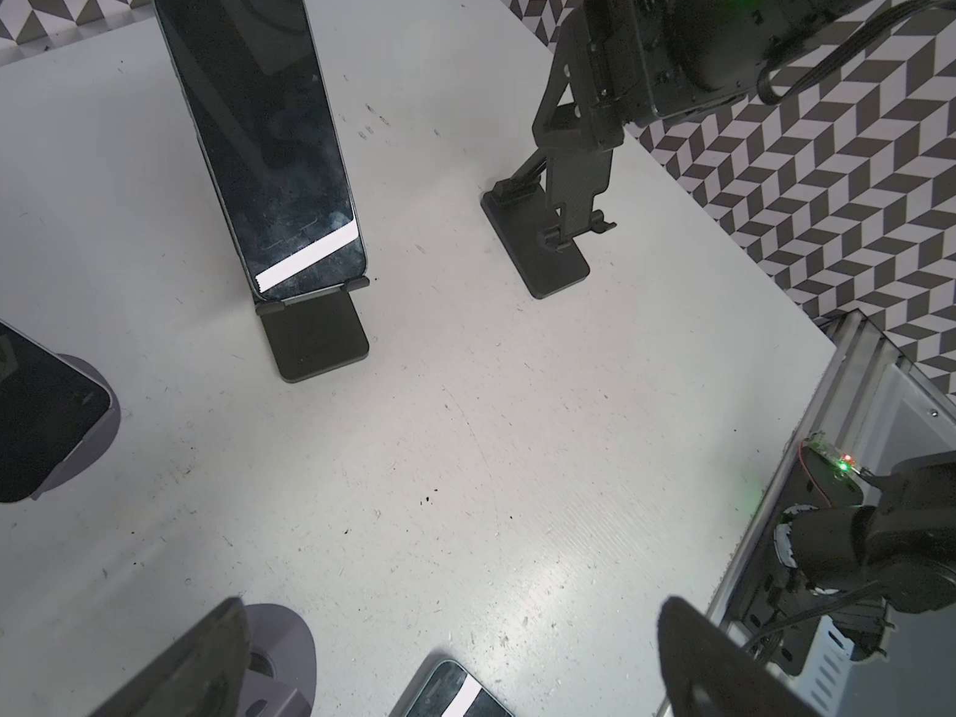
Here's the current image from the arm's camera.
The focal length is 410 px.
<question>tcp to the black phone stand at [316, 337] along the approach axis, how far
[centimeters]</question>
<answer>23.9</answer>
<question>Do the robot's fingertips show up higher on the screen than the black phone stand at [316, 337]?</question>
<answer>no</answer>
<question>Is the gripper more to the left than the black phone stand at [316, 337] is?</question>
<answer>no</answer>
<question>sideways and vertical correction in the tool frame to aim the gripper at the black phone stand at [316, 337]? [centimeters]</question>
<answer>left 9.4 and down 3.4</answer>
